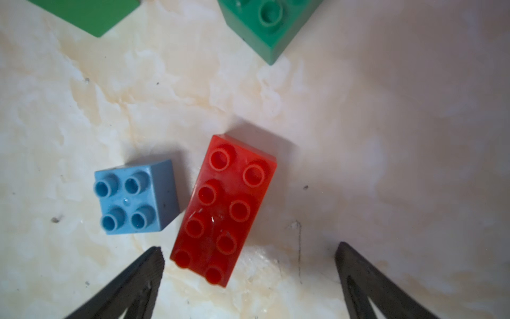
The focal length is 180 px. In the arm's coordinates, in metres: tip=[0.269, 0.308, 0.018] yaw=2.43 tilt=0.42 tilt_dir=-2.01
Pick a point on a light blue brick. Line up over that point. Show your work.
Light blue brick: pixel (135, 192)
Going straight down, the gripper lands at: (252, 246)
Offset right in the picture ≈ -0.056 m
Offset up in the picture ≈ 0.034 m
Picture right, in the arm's axes = (cos(yaw), sin(yaw)) = (cos(2.43), sin(2.43)) = (-0.757, 0.653)
Picture up, in the arm's axes = (-sin(yaw), cos(yaw)) = (-0.653, -0.757)
Move = offset right × picture right + offset up × picture up = -0.056 × (-0.757, 0.653) + 0.034 × (-0.653, -0.757) = (0.020, -0.062) m
New position = tip + move = (0.269, 0.308) + (0.020, -0.062) = (0.289, 0.246) m
Distance to move = √(0.020² + (-0.062)²) = 0.065 m
Lined up already (within 0.02 m)? 0.065 ≥ 0.02, so no
